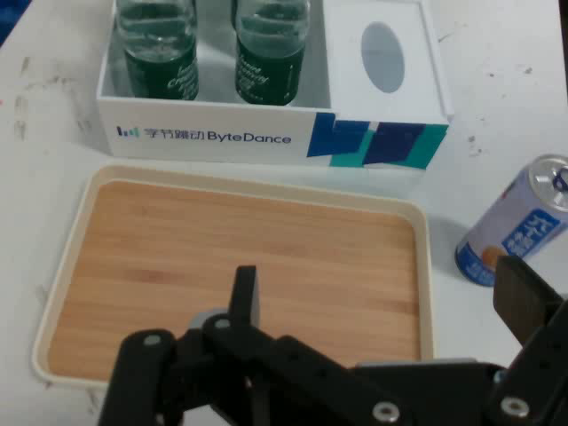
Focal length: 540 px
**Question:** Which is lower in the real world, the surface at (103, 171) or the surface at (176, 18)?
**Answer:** The surface at (103, 171)

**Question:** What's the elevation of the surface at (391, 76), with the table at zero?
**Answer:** 7.7 centimeters

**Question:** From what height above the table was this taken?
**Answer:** 42.2 centimeters

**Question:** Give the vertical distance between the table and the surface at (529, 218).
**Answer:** 11.3 centimeters

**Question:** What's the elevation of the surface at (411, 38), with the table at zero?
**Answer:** 7.8 centimeters

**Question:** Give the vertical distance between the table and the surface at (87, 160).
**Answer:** 0.0 centimeters

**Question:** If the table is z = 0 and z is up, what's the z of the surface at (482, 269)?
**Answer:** 2.9 centimeters

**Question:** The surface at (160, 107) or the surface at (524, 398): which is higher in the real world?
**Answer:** The surface at (524, 398)

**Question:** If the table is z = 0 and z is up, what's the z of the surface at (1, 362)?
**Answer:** 0.0 centimeters

